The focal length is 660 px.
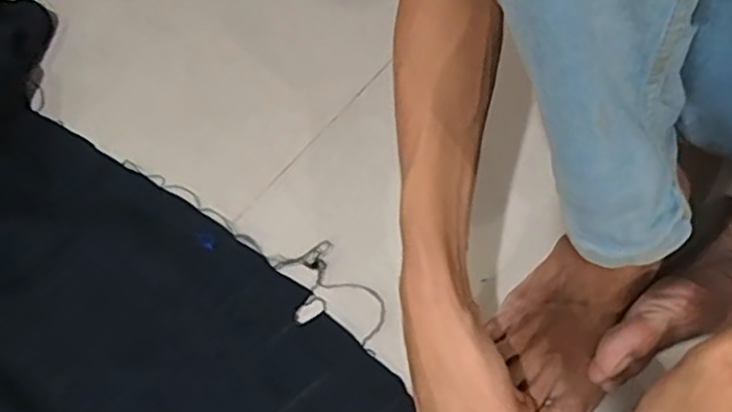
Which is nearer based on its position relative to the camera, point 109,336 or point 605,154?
point 605,154

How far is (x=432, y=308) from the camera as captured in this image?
0.384 metres

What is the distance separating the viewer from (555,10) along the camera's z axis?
242mm

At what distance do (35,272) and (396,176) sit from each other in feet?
0.955

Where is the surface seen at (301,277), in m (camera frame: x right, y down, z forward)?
(-0.049, 0.056, 0.539)

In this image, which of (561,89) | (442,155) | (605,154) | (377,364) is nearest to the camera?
(561,89)

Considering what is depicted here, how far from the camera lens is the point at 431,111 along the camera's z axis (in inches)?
16.19

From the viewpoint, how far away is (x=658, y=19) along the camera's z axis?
26.6 cm

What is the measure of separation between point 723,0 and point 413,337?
24.4 cm

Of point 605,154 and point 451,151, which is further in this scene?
point 451,151

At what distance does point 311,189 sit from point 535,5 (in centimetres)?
36.0

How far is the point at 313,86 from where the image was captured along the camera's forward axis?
2.197 ft

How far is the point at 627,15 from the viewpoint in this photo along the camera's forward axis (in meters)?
0.264

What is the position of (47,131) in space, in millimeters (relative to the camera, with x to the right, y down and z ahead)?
(-297, -72, 667)

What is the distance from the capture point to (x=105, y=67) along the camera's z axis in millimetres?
746

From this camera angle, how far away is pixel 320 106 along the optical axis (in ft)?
2.109

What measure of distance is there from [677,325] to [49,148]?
0.557 meters

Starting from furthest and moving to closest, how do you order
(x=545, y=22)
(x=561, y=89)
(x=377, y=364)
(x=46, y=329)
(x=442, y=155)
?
1. (x=46, y=329)
2. (x=377, y=364)
3. (x=442, y=155)
4. (x=561, y=89)
5. (x=545, y=22)

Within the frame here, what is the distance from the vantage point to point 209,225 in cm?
57.8

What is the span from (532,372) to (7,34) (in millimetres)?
632

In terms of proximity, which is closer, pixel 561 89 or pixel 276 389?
pixel 561 89

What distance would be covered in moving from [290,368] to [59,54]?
0.454 metres

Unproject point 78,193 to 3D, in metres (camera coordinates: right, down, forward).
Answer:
(-0.242, -0.012, 0.602)
